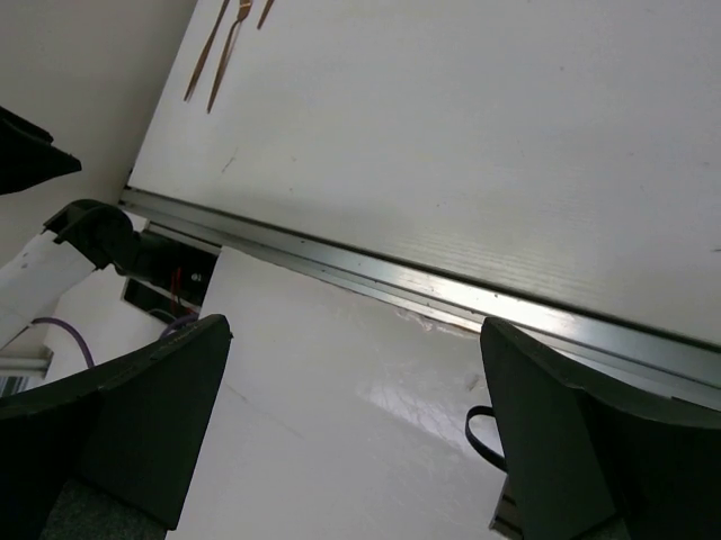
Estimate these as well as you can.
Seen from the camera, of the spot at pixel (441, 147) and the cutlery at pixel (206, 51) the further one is the cutlery at pixel (206, 51).
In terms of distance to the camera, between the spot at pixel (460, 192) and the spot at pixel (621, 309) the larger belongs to the spot at pixel (460, 192).
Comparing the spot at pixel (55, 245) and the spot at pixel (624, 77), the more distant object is the spot at pixel (55, 245).
